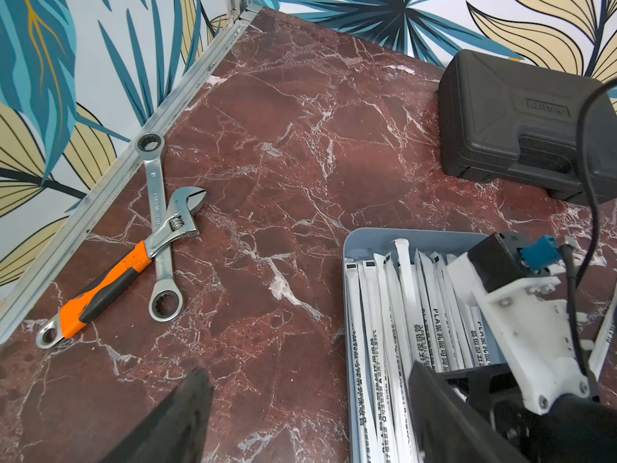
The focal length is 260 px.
distance between pixel (121,127) and the storage box located at (421,235) = 43.7 centimetres
pixel (148,219) → pixel (442,399) length = 33.2 centimetres
pixel (238,163) range from camera = 35.1 centimetres
the storage box located at (421,235) depth estimate = 29.5 centimetres
distance camera to pixel (390,267) = 29.8 centimetres
pixel (442,399) depth from viewpoint = 7.3 centimetres
camera range to pixel (148,219) = 30.8 centimetres
